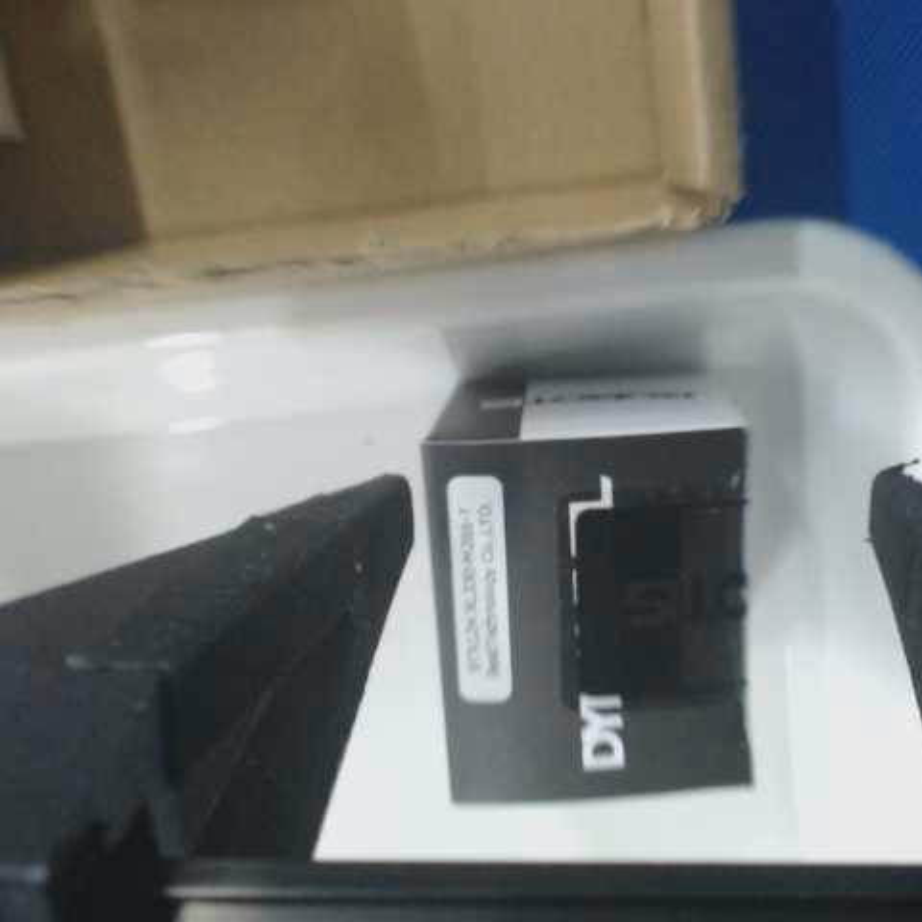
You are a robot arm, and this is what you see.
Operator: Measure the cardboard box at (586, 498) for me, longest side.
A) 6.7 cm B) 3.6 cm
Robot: A
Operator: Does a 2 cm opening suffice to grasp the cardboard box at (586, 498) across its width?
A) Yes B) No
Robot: B
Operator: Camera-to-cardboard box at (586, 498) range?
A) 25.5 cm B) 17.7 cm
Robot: B
